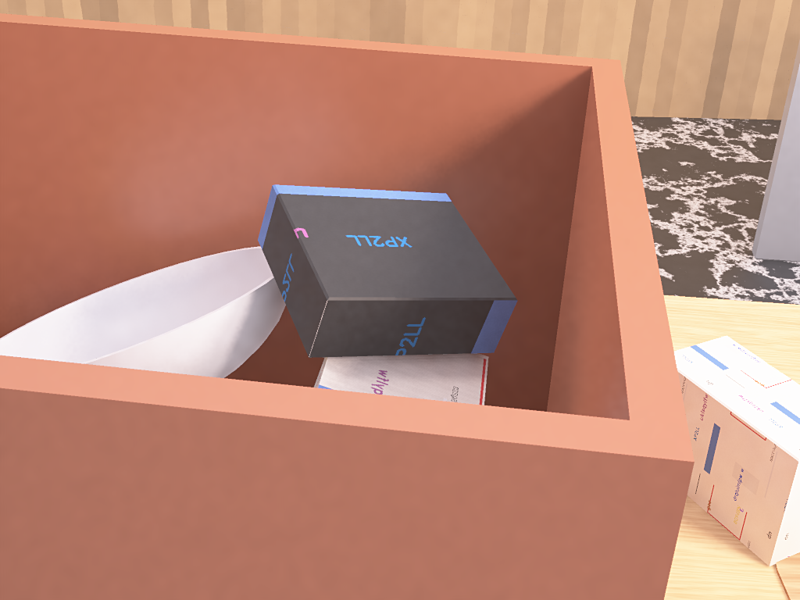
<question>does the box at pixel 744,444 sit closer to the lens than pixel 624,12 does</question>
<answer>Yes.</answer>
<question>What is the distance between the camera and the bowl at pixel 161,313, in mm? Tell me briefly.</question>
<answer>Roughly 535 millimeters from the viewpoint.</answer>
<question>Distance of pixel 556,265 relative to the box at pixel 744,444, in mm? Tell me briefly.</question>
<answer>Best guess: 126 millimeters.</answer>
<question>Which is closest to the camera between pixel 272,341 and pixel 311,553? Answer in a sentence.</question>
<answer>The closer one is pixel 311,553.</answer>
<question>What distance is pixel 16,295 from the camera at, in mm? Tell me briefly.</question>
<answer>Depth: 587 millimeters.</answer>
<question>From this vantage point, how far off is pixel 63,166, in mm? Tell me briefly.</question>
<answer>Somewhere near 544 millimeters.</answer>
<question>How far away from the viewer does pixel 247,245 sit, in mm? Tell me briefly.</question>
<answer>Somewhere near 554 millimeters.</answer>
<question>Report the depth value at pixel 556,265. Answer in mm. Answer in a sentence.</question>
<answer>I'd estimate 538 millimeters.</answer>
